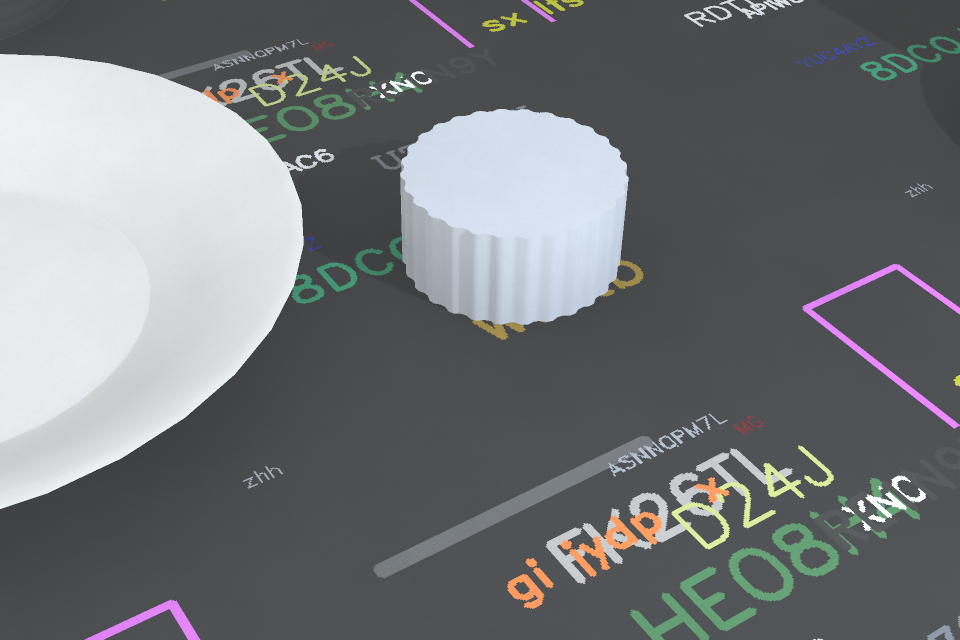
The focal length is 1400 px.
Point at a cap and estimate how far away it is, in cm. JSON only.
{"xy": [512, 215], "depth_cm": 34.5}
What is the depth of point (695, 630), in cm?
28.4
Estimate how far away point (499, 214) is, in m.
0.345
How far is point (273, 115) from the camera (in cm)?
42.8
